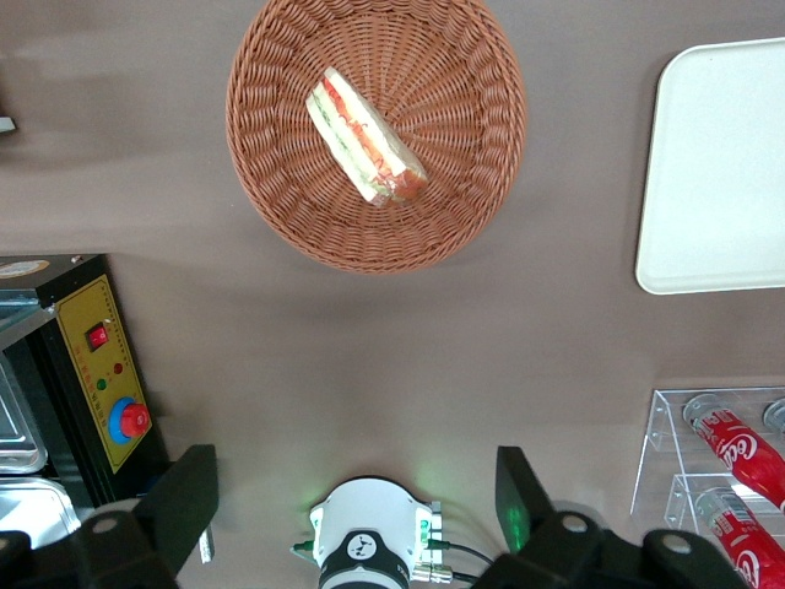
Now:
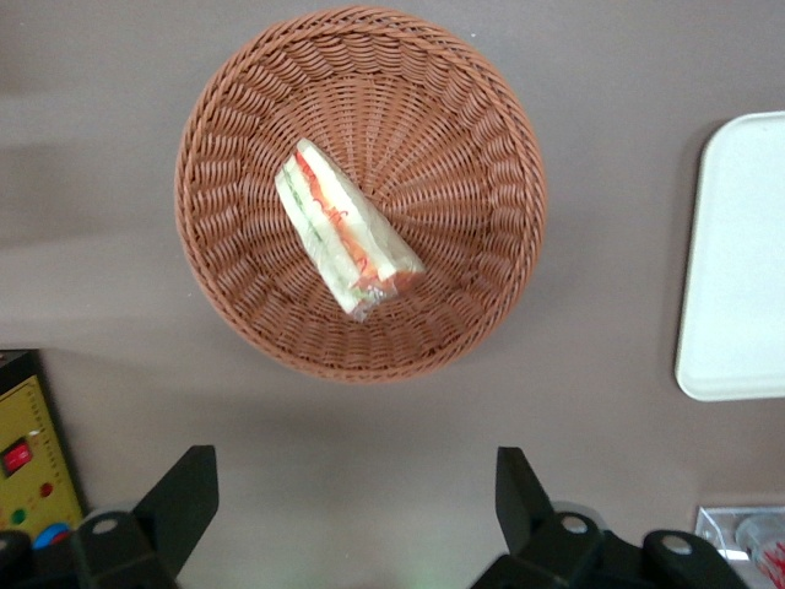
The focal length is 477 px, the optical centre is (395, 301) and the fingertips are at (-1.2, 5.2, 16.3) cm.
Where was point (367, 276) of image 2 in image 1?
[383, 172]
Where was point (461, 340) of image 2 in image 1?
[457, 236]
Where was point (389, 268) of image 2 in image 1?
[401, 166]
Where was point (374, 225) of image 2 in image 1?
[388, 135]
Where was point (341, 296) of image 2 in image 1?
[363, 188]
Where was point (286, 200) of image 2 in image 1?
[316, 118]
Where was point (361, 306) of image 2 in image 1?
[378, 196]
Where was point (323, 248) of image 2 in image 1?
[347, 153]
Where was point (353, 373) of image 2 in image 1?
[369, 265]
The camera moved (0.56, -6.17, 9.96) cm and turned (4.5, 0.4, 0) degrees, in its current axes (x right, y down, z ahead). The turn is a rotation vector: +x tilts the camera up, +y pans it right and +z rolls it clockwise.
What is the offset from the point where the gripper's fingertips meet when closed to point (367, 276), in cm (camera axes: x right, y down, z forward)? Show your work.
Same point in image 1: (383, 172)
Lens distortion: small
Without the rotation = (383, 172) rotated by (-4.5, -0.4, 0) degrees = (380, 211)
Disparity in y = 211 − 276 = -65 px
Pixels from centre = 211 − 301 = -90 px
Depth = (focal length × move down − pixels from centre × move ahead) / disparity = (477 × (-6.17) − (-90) × 9.96) / (-65) = (-2943.09 − (-896.4)) / (-65) = -2046.69 / (-65) = 31.5 cm
Right of the camera = (x − centre x) × depth / focal length = (367 − 395) × 31.5 / 477 = -1.8 cm
Down from the camera = (y − centre y) × depth / focal length = (276 − 301) × 31.5 / 477 = -1.7 cm
From the fingertips = (right, down, depth) − fingertips = (-1.8, -1.7, 31.5) − (-1.2, 5.2, 16.3) = (-0.6, -6.9, 15.2) cm
Is that point where the fingertips would close? no
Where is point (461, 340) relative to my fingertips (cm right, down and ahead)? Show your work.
Same point in image 1: (457, 236)
Lens distortion: small
Without the rotation = (457, 236) rotated by (-4.5, -0.4, 0) degrees = (453, 274)
Disparity in y = 274 − 340 = -66 px
Pixels from centre = 274 − 301 = -27 px
Depth = (focal length × move down − pixels from centre × move ahead) / disparity = (477 × (-6.17) − (-27) × 9.96) / (-66) = (-2943.09 − (-268.92)) / (-66) = -2674.17 / (-66) = 40.5 cm
Right of the camera = (x − centre x) × depth / focal length = (461 − 395) × 40.5 / 477 = 5.6 cm
Down from the camera = (y − centre y) × depth / focal length = (340 − 301) × 40.5 / 477 = 3.3 cm
From the fingertips = (right, down, depth) − fingertips = (5.6, 3.3, 40.5) − (-1.2, 5.2, 16.3) = (6.8, -1.9, 24.2) cm
Is that point where the fingertips would close? no
